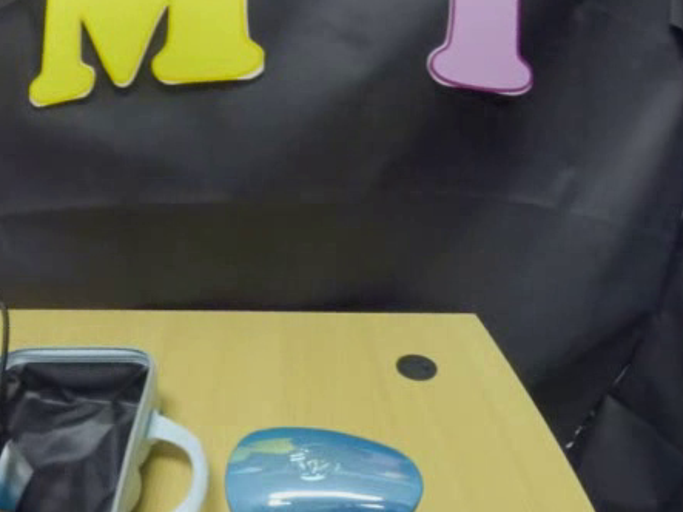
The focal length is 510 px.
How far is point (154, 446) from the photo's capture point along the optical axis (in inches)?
19.84

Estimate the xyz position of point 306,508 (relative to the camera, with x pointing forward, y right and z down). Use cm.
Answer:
(7.8, -0.6, 4.9)

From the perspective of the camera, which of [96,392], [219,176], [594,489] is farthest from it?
[594,489]

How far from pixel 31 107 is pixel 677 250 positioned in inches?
46.46

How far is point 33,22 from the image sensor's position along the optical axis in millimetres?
610

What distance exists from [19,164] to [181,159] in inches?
10.96

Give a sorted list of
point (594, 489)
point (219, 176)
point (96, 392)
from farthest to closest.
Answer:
point (594, 489) → point (219, 176) → point (96, 392)

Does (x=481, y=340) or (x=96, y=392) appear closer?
(x=96, y=392)

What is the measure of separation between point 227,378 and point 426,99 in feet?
1.706

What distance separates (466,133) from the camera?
0.725m

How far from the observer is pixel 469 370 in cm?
69.6

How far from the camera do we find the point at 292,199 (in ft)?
2.431

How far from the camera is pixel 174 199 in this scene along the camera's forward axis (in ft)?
2.389

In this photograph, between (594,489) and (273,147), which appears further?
(594,489)

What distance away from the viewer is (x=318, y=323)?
790 mm

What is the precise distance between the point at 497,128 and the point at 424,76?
140mm

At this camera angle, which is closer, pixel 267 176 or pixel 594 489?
pixel 267 176

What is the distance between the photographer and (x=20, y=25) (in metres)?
0.614

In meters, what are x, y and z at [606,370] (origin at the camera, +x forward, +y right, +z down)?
(0.930, 0.557, 0.238)

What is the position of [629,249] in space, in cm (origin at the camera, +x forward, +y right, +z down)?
(83.2, 52.7, -4.3)

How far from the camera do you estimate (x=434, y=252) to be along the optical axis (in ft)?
2.612

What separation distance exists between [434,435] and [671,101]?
77.6cm

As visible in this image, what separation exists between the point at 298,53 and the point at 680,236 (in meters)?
0.790
